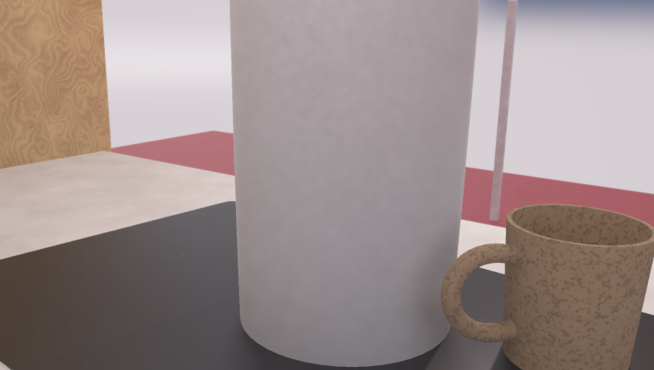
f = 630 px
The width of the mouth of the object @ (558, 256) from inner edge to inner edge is 6.9 centimetres.
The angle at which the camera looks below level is 14 deg.
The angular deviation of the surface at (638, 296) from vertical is 4 deg.
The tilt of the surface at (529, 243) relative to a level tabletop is 87 deg.
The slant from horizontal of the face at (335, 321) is 89 deg.
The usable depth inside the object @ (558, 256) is 7.4 centimetres.
